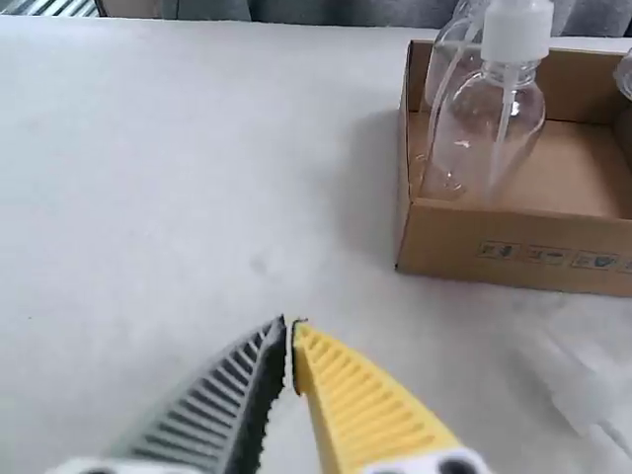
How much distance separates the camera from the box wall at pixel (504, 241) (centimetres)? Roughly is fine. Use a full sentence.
The box wall at pixel (504, 241) has a depth from the camera of 21cm.
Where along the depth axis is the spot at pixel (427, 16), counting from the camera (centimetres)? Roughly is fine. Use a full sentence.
The photo places the spot at pixel (427, 16) at a depth of 41cm.
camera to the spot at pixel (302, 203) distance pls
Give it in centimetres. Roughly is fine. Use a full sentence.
As far as I can tell, the spot at pixel (302, 203) is 26cm from the camera.
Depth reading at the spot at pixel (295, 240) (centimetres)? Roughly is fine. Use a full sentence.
Relative to the camera, the spot at pixel (295, 240) sits at a depth of 25cm.
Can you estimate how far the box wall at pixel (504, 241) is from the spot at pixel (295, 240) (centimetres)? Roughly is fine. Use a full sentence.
From the spot at pixel (295, 240) to the box wall at pixel (504, 241) it is 11cm.
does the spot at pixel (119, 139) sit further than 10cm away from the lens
yes
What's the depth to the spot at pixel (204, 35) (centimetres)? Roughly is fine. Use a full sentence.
In this image, the depth of the spot at pixel (204, 35) is roughly 39cm.
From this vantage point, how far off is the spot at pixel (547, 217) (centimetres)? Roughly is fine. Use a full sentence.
In camera coordinates, the spot at pixel (547, 217) has a depth of 20cm.
